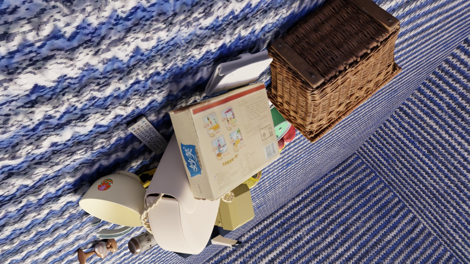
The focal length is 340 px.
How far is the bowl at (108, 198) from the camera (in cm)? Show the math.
Edge pixels: (78, 202), (144, 202)
Actual span ≈ 11.7 cm
Span in pixels = 144 − 78 = 66 px
Distance from the camera = focal length × actual span ÷ span in pixels = 340 × 11.7 ÷ 66 = 60.3 cm
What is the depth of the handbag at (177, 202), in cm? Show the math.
Edge pixels: (173, 134), (172, 251)
Actual span ≈ 22.5 cm
Span in pixels = √((173 − 172)² + (251 − 134)²) = 117 px
Distance from the camera = focal length × actual span ÷ span in pixels = 340 × 22.5 ÷ 117 = 65.4 cm
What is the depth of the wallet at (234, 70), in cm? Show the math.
Edge pixels: (209, 80), (272, 60)
Actual span ≈ 11.5 cm
Span in pixels = √((272 − 209)² + (80 − 60)²) = 66 px
Distance from the camera = focal length × actual span ÷ span in pixels = 340 × 11.5 ÷ 66 = 59.2 cm
